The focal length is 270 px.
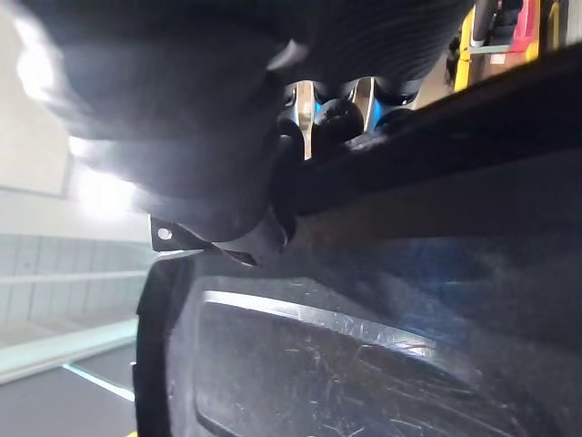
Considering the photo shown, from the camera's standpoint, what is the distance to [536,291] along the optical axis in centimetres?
6.5

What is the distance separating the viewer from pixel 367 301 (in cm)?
8.9

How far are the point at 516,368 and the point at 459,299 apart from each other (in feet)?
0.065

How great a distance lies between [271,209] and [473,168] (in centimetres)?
5.4

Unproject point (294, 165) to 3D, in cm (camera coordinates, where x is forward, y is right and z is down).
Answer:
(8.5, 0.3, -1.9)

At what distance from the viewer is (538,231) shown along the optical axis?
0.064 meters

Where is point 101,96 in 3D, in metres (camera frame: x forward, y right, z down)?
(0.042, -0.028, -0.020)

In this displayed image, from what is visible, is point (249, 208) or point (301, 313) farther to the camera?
point (301, 313)

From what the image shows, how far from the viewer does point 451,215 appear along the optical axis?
74 mm

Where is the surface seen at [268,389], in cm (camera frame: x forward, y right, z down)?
(11.8, -0.6, 6.9)

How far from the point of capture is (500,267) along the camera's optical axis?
6.9cm

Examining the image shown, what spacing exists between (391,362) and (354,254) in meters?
0.034

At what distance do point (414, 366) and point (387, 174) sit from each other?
56mm

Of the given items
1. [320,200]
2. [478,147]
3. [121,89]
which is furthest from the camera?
[320,200]

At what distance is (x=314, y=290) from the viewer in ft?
0.337

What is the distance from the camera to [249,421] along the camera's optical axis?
5.16 inches

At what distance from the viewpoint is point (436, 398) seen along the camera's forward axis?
7.9 cm

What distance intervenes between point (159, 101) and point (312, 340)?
0.090 m

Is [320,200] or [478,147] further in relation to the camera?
[320,200]

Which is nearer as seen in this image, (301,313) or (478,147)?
(478,147)

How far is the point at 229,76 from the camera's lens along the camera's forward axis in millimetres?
46

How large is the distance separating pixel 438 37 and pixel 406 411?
0.101 m

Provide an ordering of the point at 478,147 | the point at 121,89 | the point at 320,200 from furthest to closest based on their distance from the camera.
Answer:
the point at 320,200 → the point at 478,147 → the point at 121,89
